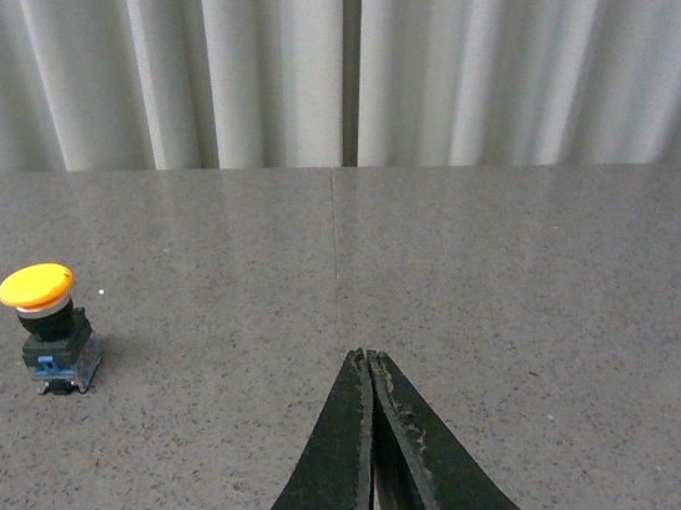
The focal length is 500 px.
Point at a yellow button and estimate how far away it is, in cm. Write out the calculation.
Pixel: (35, 286)
Endpoints: (0, 286), (70, 286)
Apparent span = 70 − 0 = 70 px
True span ≈ 3.8 cm
Distance = focal length × true span ÷ apparent span = 500 × 3.8 ÷ 70 = 27.1 cm
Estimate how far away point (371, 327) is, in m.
0.359
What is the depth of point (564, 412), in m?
0.290
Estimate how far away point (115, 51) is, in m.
0.597
